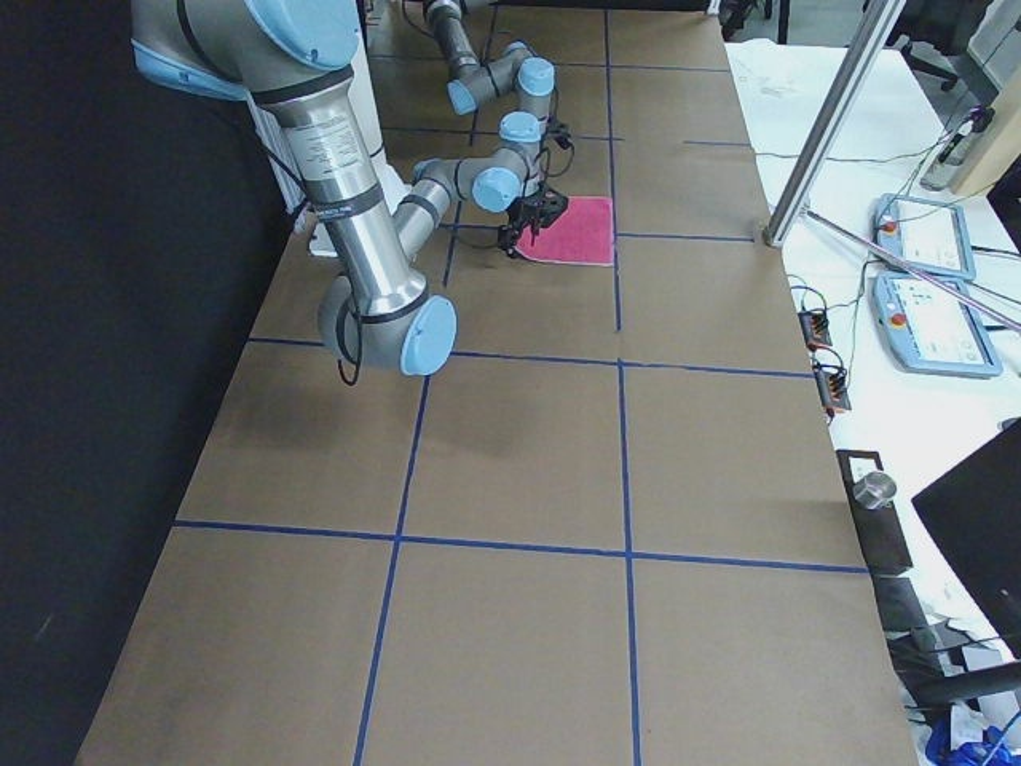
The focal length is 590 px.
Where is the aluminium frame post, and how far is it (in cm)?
(870, 58), 104.9 cm
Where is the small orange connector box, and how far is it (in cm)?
(814, 323), 138.0 cm
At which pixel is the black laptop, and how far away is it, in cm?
(973, 513), 88.0 cm
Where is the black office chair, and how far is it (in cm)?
(948, 26), 297.1 cm
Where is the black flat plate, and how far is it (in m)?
(881, 532), 1.066 m
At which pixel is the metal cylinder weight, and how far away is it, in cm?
(873, 490), 107.6 cm
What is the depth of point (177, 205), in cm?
110.5
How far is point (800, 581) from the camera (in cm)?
97.9
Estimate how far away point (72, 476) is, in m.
0.91
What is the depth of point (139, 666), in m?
0.91
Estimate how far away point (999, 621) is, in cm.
89.4
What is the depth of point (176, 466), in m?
1.20
